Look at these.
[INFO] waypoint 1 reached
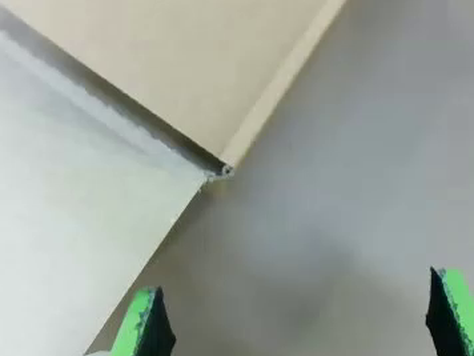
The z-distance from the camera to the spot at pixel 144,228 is 14.0 centimetres.
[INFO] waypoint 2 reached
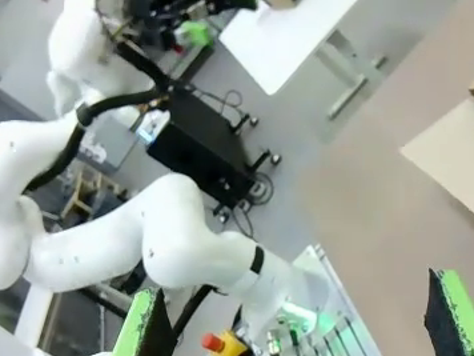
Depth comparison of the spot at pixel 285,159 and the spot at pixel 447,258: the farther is the spot at pixel 285,159.
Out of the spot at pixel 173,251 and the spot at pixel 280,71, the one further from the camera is the spot at pixel 280,71.
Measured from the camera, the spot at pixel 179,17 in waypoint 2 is 59.2 centimetres away.
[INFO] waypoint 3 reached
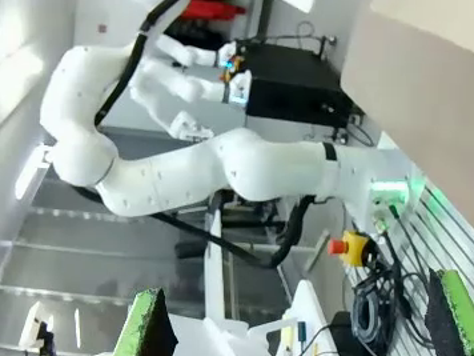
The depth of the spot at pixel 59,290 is 377.8 centimetres.
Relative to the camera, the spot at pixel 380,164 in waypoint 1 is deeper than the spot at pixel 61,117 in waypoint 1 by 11.0 centimetres.
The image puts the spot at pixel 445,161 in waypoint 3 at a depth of 64.1 centimetres.
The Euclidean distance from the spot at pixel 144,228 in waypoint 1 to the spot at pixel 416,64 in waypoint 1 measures 19.5 centimetres.
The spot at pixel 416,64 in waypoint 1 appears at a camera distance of 26.1 centimetres.
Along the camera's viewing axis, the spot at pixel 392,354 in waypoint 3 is 95.2 centimetres out.
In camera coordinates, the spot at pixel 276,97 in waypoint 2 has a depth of 366.8 centimetres.
